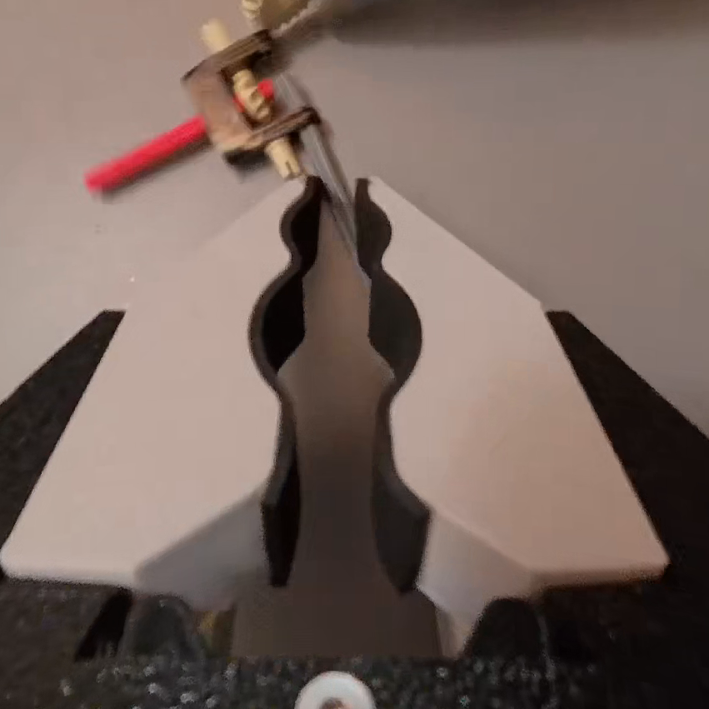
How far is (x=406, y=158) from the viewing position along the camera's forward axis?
150 mm

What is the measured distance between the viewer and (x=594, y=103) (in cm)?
15.0

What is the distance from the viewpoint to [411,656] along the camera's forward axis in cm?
14.8

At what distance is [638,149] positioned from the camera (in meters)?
0.150

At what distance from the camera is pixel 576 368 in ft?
0.293

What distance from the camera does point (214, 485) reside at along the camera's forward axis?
74 mm

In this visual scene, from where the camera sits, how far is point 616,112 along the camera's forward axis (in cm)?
15.0

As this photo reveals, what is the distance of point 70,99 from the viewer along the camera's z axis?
0.497 feet
